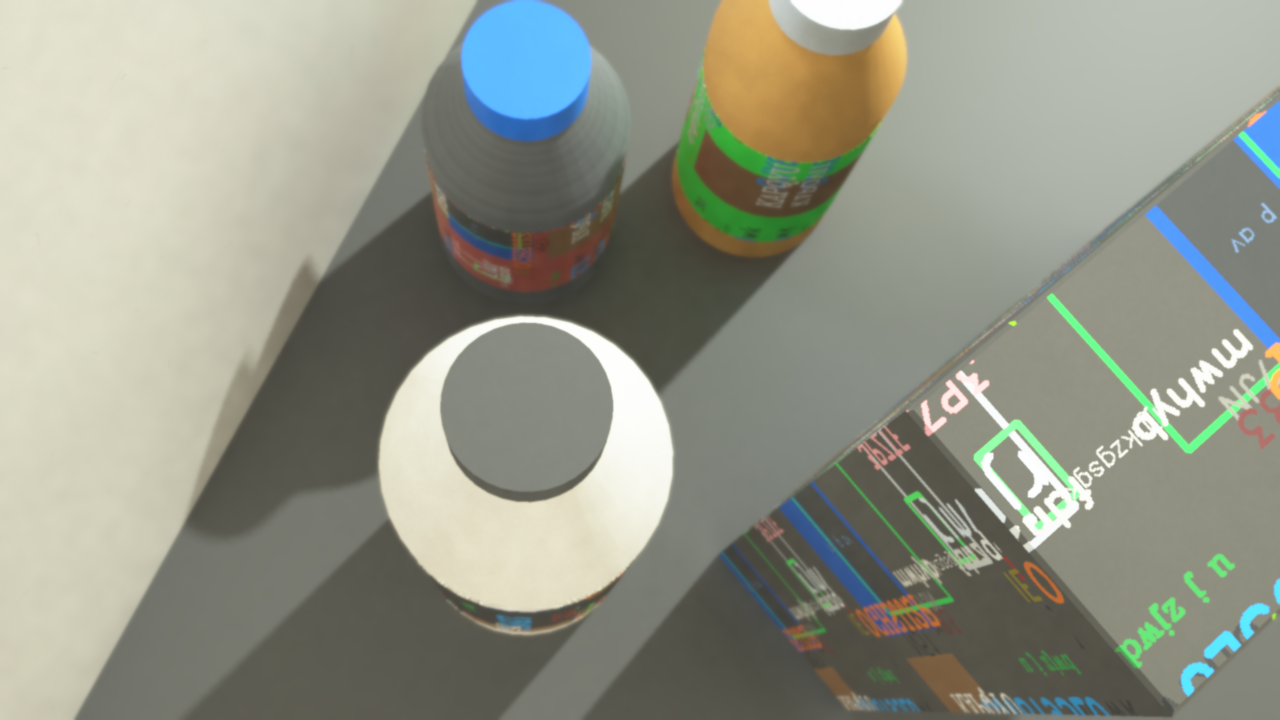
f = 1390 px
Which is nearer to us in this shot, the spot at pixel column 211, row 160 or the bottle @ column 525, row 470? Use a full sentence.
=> Weighing the spot at pixel column 211, row 160 against the bottle @ column 525, row 470 for camera distance, the nearer is the bottle @ column 525, row 470.
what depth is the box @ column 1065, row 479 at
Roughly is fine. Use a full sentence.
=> Measured from the camera, the box @ column 1065, row 479 is 0.21m away.
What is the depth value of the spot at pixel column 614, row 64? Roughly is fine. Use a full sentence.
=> The distance from the camera to the spot at pixel column 614, row 64 is 0.45m.
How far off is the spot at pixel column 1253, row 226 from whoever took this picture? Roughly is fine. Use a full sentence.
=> Relative to the camera, the spot at pixel column 1253, row 226 sits at a depth of 0.22m.
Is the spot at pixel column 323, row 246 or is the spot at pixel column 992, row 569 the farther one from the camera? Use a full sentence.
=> Looking at the spot at pixel column 323, row 246 and the spot at pixel column 992, row 569, the one further back is the spot at pixel column 323, row 246.
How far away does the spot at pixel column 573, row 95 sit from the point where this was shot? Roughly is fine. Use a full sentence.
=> From the viewpoint of this photo, the spot at pixel column 573, row 95 is 0.32m away.
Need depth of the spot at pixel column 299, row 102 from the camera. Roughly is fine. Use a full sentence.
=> The scene depth at the spot at pixel column 299, row 102 is 0.33m.
